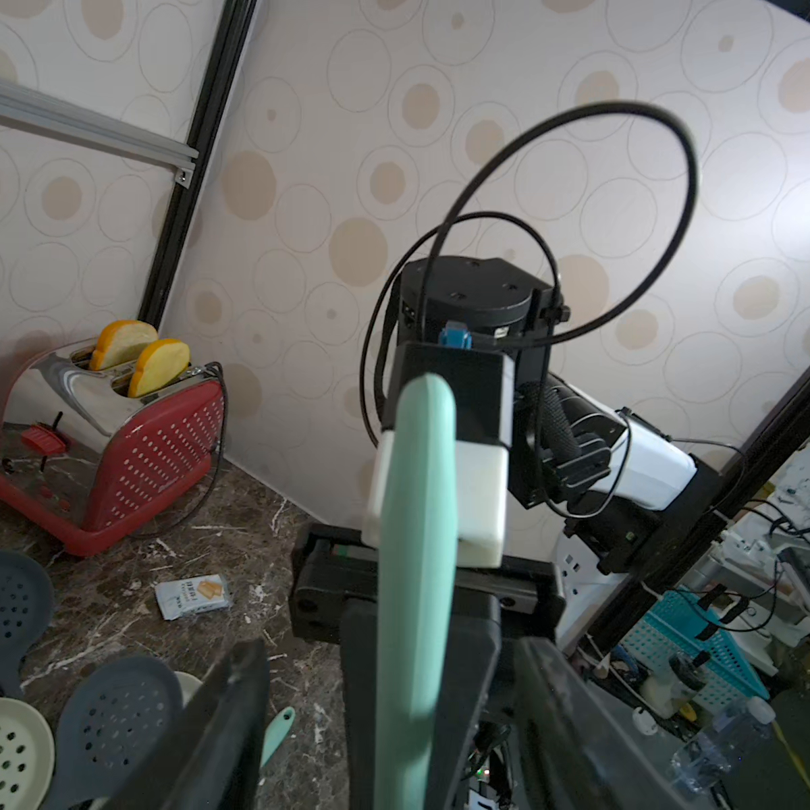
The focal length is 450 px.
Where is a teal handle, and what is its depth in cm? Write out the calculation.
Pixel: (418, 507)
Endpoints: (378, 591), (451, 594)
Span in the image = √((451 - 378)² + (594 - 591)²) = 73 px
Actual span ≈ 1.2 cm
Distance from the camera = focal length × actual span / span in the image = 450 × 1.2 / 73 = 7.4 cm
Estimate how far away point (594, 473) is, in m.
0.284
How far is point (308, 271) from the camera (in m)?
0.800
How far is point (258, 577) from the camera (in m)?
0.673
